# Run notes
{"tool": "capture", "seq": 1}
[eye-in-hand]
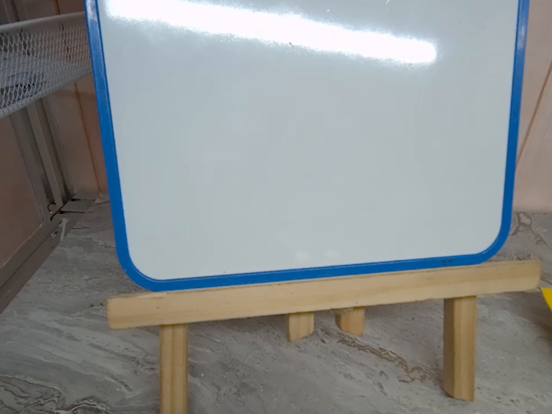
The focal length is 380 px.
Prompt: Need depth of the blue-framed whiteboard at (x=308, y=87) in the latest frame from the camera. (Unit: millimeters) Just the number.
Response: 175

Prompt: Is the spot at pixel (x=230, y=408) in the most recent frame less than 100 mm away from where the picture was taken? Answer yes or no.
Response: No

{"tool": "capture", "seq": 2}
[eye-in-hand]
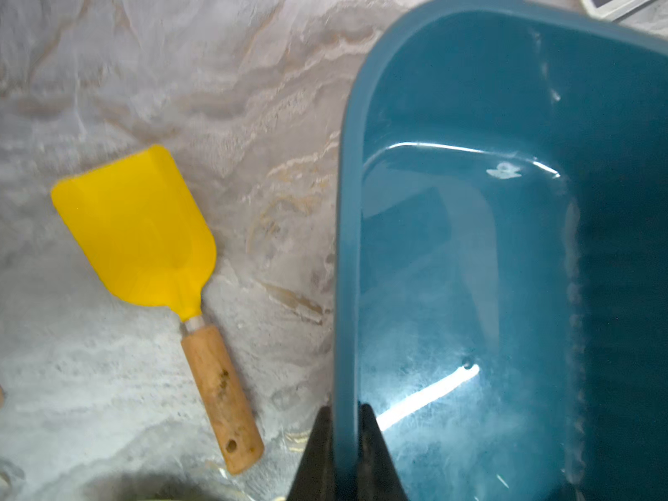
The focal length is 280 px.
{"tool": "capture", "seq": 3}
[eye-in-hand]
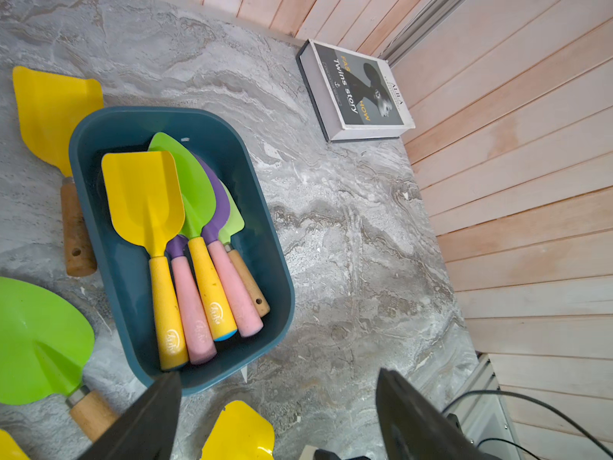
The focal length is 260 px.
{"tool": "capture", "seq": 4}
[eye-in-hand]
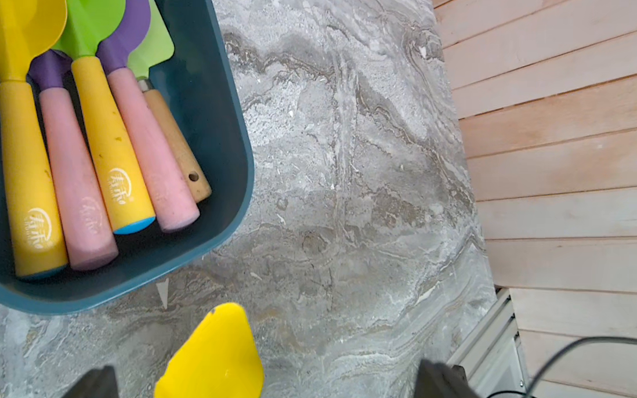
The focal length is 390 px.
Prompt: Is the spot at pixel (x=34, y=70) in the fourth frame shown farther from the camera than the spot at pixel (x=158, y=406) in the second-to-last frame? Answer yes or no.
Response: Yes

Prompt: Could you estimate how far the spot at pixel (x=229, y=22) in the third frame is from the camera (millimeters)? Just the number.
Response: 413

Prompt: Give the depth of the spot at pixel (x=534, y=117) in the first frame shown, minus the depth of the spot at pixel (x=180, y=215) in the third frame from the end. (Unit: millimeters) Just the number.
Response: 249

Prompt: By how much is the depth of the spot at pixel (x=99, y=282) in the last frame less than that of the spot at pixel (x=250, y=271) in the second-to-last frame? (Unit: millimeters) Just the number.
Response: 121

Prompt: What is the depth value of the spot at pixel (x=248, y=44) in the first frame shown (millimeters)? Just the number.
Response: 170

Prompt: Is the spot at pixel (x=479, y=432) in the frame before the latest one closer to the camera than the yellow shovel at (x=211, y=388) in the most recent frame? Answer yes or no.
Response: No

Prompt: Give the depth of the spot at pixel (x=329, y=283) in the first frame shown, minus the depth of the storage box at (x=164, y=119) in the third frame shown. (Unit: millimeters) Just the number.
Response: -75

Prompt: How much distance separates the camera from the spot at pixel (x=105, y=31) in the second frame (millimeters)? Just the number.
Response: 203

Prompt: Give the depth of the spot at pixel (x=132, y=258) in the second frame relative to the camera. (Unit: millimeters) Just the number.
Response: 180

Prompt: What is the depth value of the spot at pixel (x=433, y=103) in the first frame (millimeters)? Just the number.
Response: 184

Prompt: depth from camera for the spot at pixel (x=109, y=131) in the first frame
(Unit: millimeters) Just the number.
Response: 163

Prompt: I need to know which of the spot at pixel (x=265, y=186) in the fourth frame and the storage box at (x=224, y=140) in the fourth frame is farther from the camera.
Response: spot at pixel (x=265, y=186) in the fourth frame

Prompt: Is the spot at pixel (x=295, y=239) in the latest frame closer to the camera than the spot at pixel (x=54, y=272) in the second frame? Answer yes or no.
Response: No

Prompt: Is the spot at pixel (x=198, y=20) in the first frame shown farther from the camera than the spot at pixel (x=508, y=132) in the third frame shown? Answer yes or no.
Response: No

